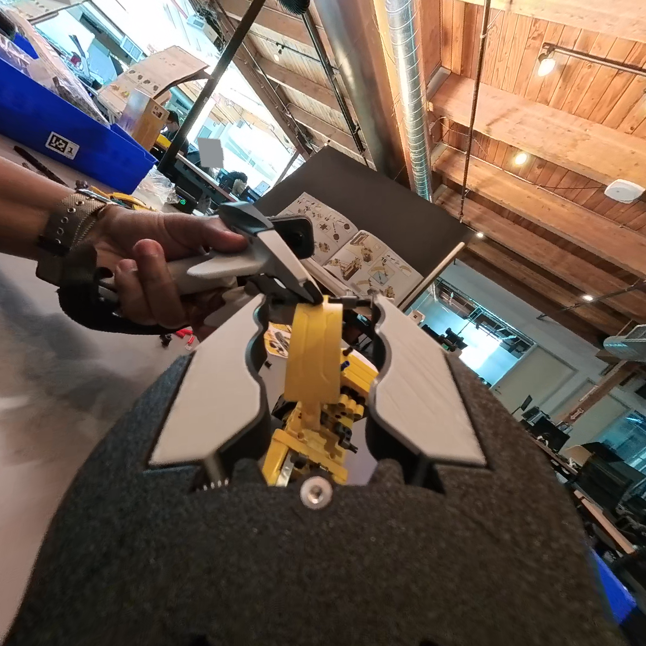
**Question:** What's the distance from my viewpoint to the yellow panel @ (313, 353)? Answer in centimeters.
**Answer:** 12.6 cm.

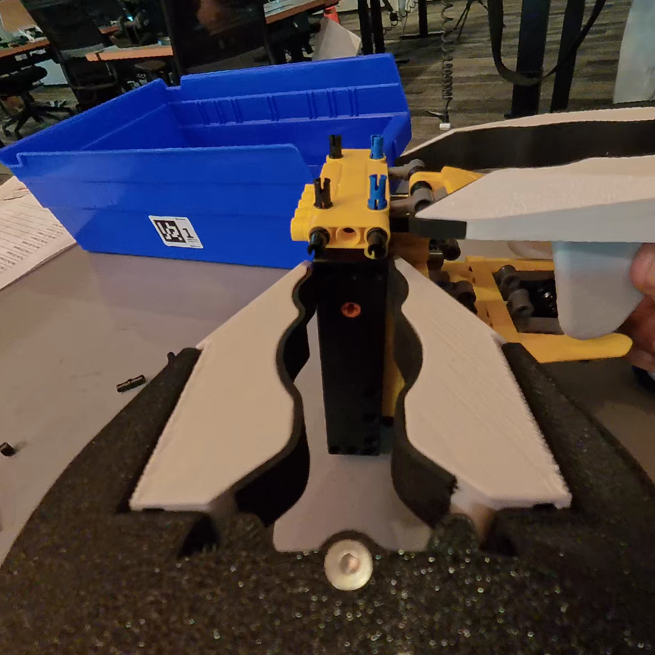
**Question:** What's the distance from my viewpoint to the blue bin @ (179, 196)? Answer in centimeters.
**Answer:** 29.8 cm.

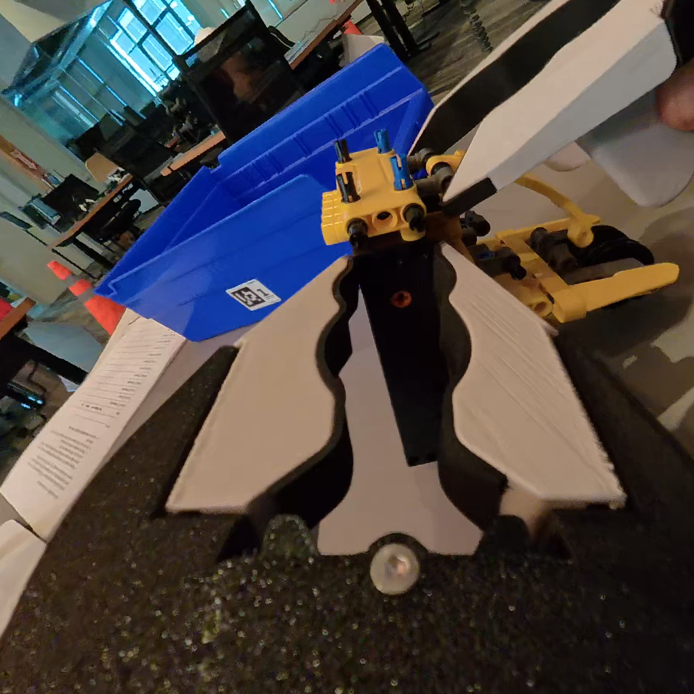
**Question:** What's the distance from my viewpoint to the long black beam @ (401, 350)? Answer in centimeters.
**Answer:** 14.7 cm.

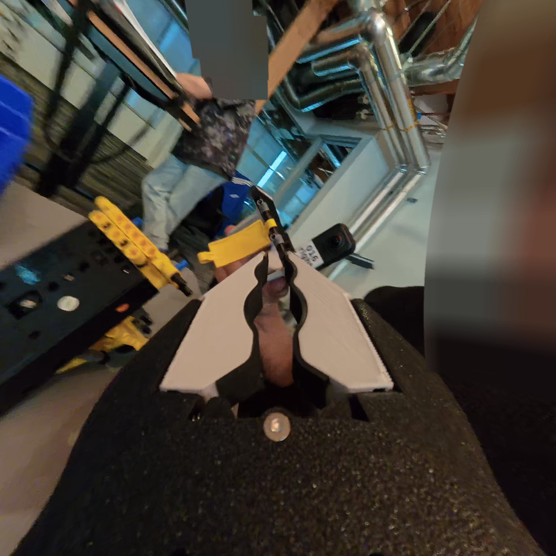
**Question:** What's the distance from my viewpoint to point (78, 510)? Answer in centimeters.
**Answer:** 4.1 cm.

